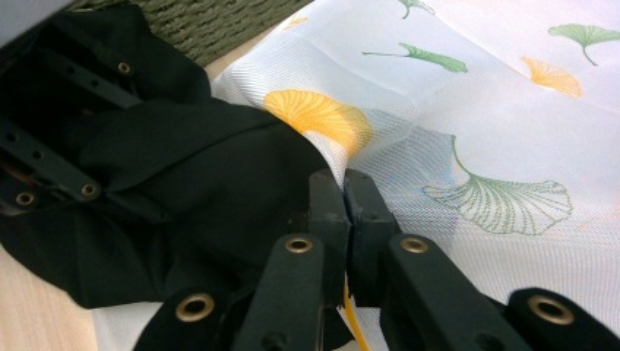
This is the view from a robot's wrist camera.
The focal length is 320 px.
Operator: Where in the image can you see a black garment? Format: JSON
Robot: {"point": [203, 168]}
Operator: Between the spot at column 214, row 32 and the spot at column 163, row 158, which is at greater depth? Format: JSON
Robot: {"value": "spot at column 214, row 32"}
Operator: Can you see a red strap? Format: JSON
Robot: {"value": false}
